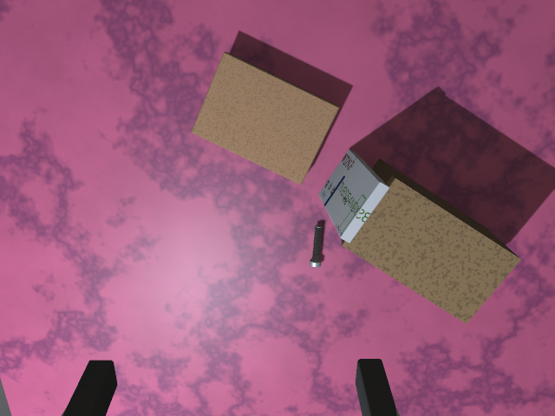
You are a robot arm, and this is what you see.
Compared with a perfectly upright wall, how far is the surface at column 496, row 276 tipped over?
About 90°.
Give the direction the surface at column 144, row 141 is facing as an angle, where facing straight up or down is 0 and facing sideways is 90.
About 0°.
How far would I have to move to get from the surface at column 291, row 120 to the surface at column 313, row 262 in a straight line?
About 4.5 inches.
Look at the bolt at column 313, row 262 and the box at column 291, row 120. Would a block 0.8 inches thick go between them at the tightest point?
Yes.
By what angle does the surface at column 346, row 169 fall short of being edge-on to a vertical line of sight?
About 13°.
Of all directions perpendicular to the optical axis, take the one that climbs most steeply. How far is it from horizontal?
About 16°.
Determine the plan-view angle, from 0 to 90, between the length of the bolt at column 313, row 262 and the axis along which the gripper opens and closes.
About 86°.
